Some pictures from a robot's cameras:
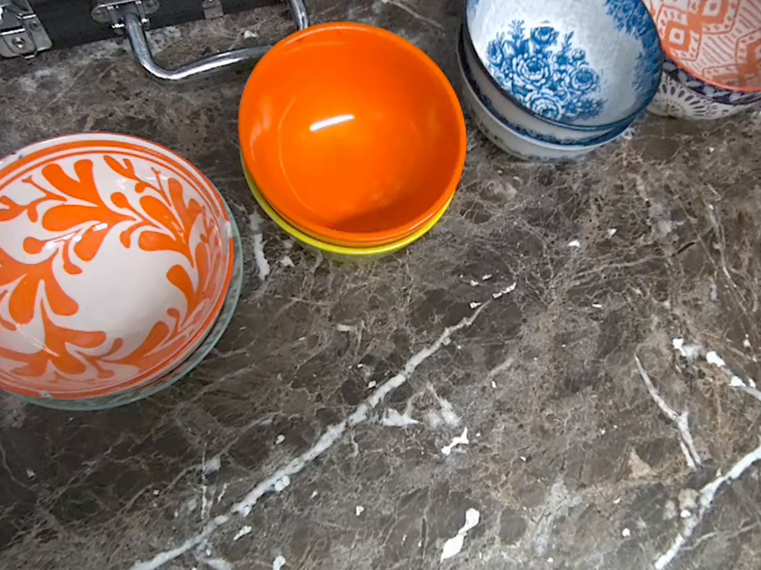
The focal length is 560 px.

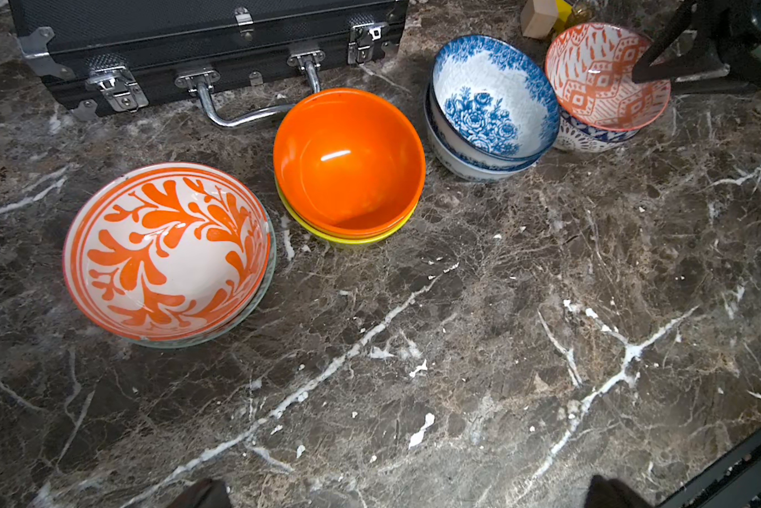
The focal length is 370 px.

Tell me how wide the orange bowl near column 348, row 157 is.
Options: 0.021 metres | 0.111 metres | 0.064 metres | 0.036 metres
0.111 metres
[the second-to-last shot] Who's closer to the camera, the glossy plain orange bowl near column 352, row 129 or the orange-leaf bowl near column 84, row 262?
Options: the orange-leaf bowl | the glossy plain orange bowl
the orange-leaf bowl
